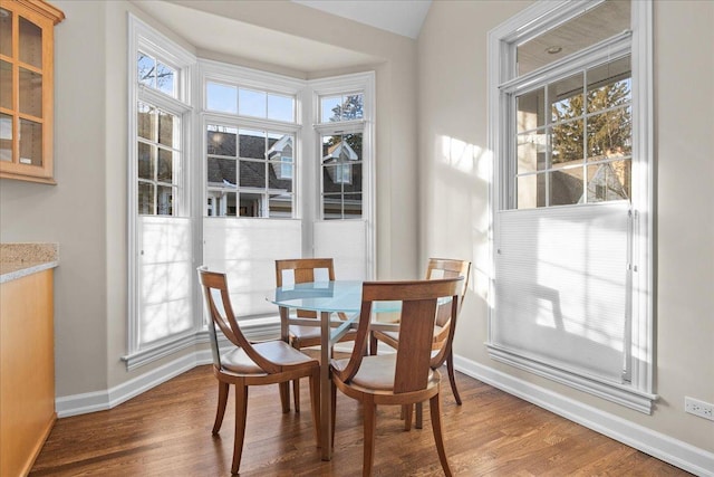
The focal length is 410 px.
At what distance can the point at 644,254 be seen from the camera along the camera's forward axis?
7.02 ft

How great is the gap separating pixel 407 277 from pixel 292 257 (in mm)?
1123

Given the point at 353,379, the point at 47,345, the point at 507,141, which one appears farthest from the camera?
the point at 507,141

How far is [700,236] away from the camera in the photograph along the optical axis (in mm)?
1947

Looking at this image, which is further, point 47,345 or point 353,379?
point 47,345

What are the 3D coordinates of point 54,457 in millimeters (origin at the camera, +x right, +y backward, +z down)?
(-1559, -2127, 1126)

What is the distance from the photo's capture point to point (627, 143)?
2312 millimetres

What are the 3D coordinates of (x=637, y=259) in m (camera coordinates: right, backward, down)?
(1.48, -2.18, 0.11)

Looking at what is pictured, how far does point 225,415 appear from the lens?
8.57 ft

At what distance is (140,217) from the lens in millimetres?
3061

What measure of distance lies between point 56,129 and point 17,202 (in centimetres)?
51

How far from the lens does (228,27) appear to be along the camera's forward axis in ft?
10.7

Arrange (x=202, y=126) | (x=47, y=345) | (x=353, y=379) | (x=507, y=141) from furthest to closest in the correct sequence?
1. (x=202, y=126)
2. (x=507, y=141)
3. (x=47, y=345)
4. (x=353, y=379)

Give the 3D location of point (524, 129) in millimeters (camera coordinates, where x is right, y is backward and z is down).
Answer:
(1223, -3010, -796)

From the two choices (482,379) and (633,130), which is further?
(482,379)

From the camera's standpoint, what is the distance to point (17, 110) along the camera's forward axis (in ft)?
7.77

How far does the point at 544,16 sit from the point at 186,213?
309 centimetres

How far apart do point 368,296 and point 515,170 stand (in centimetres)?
196

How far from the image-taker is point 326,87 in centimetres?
404

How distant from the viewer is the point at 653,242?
2.12 metres

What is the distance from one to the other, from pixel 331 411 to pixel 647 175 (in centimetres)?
205

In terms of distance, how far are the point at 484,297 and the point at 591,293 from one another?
891mm

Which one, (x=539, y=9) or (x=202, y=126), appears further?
(x=202, y=126)
